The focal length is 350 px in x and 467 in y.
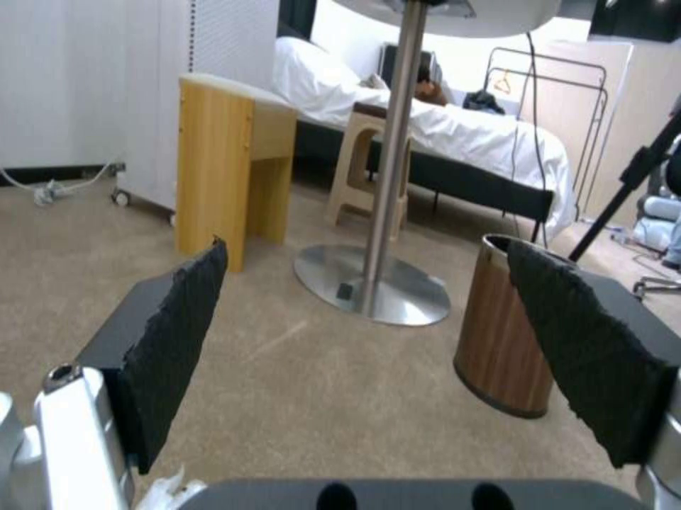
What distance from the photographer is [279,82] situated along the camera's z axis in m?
2.326

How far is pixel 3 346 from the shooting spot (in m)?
0.616

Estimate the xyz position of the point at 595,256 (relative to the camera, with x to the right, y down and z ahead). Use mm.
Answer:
(1815, 37, 2417)

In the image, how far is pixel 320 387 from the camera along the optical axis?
0.699 meters

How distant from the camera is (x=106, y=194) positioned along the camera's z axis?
1.430m

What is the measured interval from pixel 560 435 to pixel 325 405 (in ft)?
1.662

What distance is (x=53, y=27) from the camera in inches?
52.02

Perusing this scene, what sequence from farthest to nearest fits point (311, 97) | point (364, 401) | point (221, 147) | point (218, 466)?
point (311, 97)
point (221, 147)
point (364, 401)
point (218, 466)

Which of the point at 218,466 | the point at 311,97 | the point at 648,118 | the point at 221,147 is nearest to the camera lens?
the point at 218,466

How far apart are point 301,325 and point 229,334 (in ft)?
0.596

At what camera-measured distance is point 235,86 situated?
102.8 cm

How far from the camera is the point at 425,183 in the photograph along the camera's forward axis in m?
2.091

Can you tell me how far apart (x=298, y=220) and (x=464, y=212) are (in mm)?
1669

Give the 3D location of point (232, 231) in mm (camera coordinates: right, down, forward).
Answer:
(-329, -42, 1034)

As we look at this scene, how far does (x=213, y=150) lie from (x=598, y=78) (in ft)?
16.850

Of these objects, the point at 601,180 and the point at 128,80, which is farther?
the point at 601,180

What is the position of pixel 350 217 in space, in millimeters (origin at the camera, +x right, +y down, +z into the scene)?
(54, -140, 1957)

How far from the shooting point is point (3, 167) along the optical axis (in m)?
1.255

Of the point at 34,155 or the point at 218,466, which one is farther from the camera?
the point at 34,155

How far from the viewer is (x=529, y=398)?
734mm

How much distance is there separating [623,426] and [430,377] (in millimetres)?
766

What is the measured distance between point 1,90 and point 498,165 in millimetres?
2206

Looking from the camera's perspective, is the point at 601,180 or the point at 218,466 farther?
the point at 601,180
